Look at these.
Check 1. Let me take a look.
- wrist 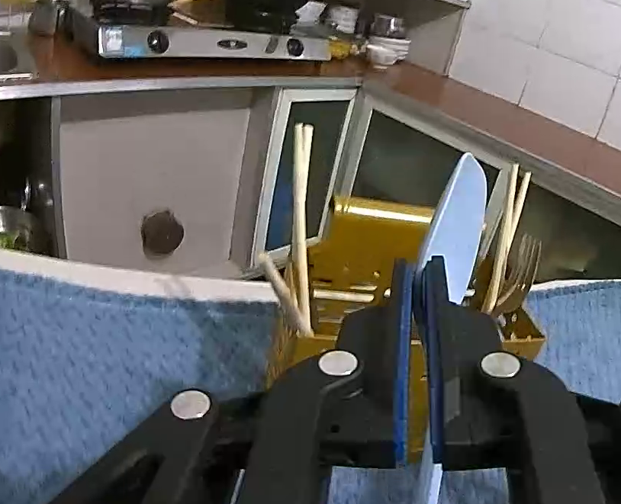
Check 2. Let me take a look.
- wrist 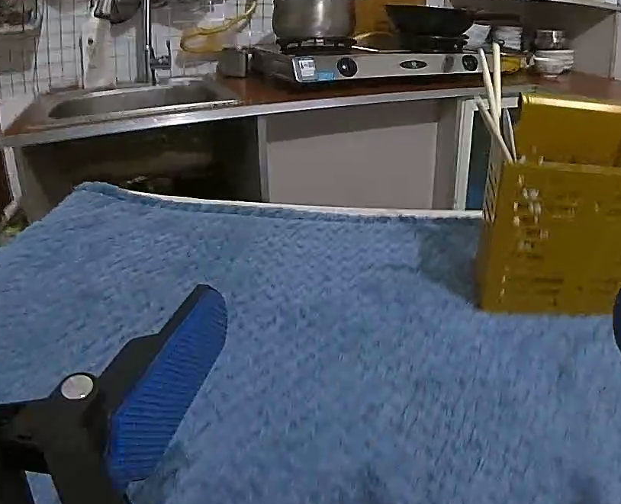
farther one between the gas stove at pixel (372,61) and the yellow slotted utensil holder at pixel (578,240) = gas stove
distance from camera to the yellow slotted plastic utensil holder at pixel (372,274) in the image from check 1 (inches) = 12.0
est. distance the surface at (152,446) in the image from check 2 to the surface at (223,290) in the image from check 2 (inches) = 12.5
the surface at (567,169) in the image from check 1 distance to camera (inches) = 38.2
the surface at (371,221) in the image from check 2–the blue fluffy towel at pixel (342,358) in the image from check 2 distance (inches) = 8.5
